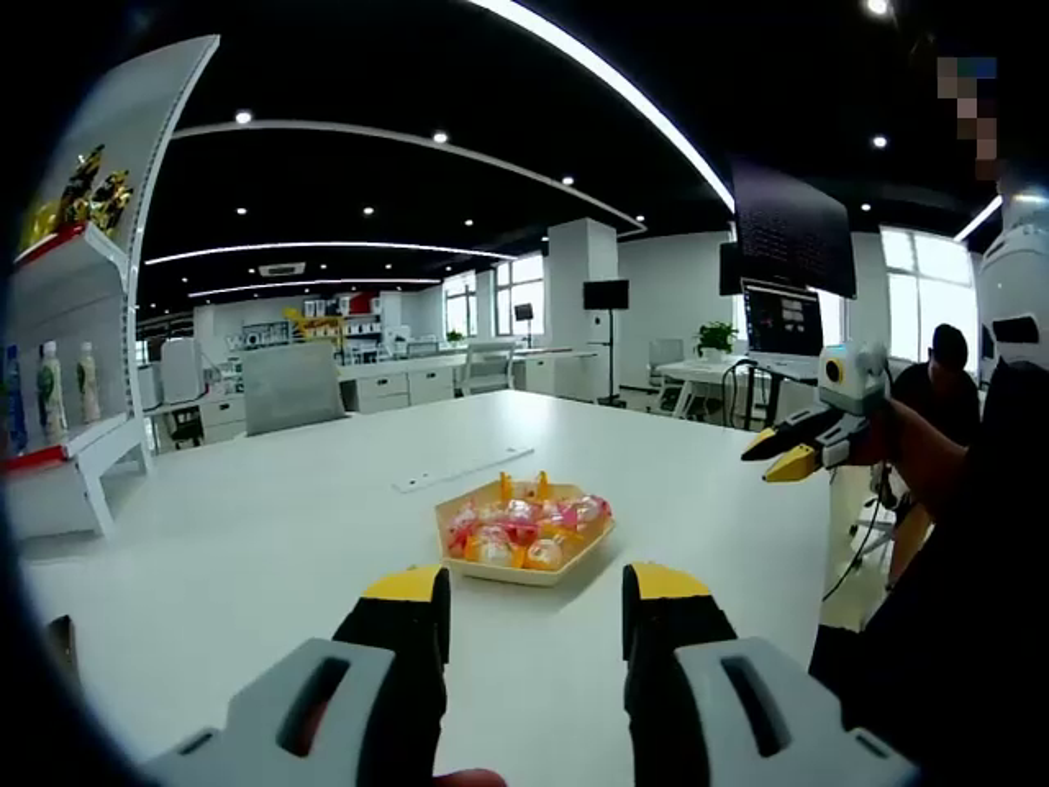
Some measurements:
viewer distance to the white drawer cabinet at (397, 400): 239 centimeters.
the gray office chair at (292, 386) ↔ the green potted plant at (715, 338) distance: 300 centimeters.
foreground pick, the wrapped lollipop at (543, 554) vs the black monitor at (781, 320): The wrapped lollipop.
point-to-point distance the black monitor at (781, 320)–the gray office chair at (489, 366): 243 centimeters.
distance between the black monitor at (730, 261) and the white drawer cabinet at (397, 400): 245 centimeters.
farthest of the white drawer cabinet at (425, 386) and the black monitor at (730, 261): The white drawer cabinet.
